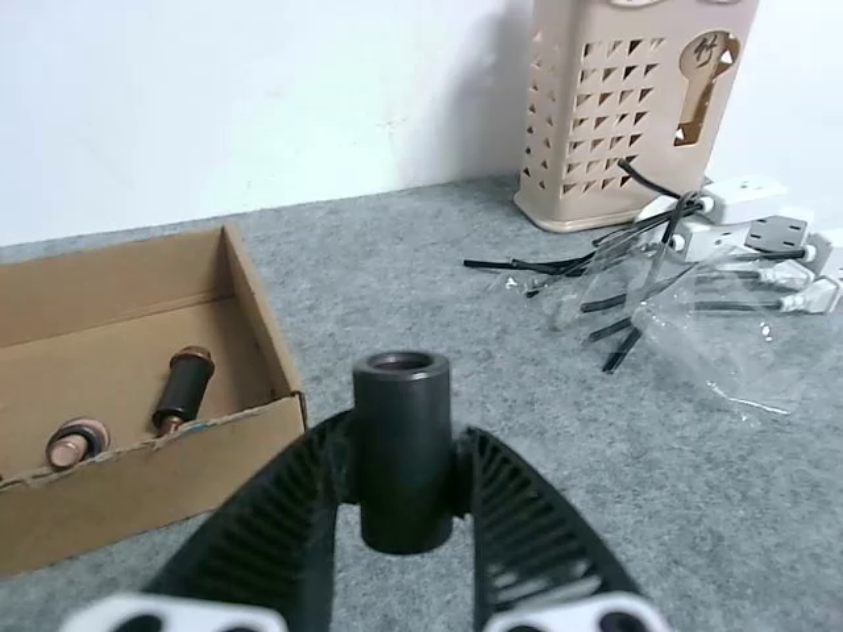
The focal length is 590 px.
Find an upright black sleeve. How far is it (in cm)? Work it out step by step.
Location: (399, 443)
Opposite edges: (352, 452), (455, 452)
Span in pixels = 455 − 352 = 103 px
Real span ≈ 2.1 cm
Distance from the camera = focal length × real span ÷ span in pixels = 590 × 2.1 ÷ 103 = 12.0 cm
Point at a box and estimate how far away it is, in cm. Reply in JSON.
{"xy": [119, 394], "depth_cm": 31.0}
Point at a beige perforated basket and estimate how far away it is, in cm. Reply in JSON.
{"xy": [632, 105], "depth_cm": 44.0}
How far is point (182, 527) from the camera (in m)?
0.25
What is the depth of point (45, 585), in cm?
22.3
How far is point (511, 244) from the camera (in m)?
0.46
